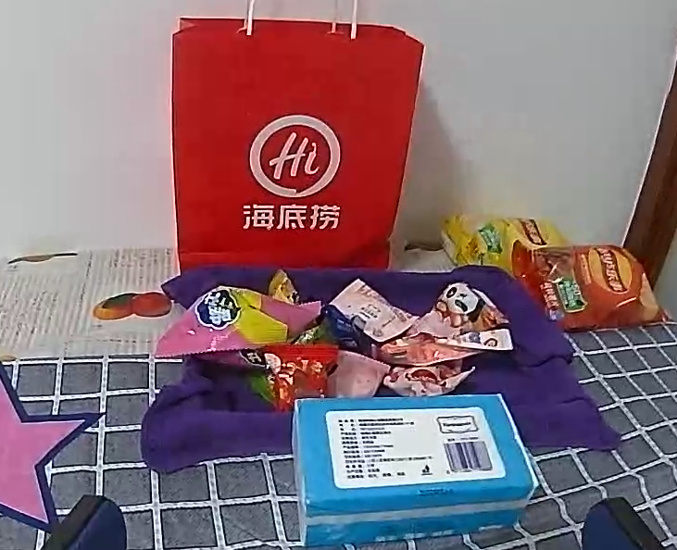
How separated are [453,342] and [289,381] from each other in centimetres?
15.2

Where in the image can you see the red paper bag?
(295, 143)

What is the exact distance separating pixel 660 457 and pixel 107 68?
2.207 ft

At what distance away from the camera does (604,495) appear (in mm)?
397

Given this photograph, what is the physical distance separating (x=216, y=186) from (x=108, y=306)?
6.68 inches

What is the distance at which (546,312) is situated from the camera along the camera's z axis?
0.577m

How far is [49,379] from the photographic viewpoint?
0.446 meters

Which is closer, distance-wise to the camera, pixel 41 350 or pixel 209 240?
pixel 41 350

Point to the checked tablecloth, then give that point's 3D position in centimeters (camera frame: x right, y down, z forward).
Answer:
[643, 431], at (28.7, 14.0, 46.6)

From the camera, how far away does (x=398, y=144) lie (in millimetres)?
545

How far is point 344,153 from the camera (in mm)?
536

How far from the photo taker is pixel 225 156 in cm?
51.4

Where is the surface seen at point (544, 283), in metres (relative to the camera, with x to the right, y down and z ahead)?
(0.223, 0.006, 0.593)

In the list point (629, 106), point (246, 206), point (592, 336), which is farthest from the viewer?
point (629, 106)

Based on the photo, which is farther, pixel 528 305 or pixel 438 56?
pixel 438 56

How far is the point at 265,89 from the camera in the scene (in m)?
0.485

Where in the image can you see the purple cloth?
(559, 403)

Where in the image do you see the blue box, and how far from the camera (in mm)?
(411, 468), 346 mm

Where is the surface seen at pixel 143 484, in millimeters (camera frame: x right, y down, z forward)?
(-143, 149, 375)

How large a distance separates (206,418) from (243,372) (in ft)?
0.246

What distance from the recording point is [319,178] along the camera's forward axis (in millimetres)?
544
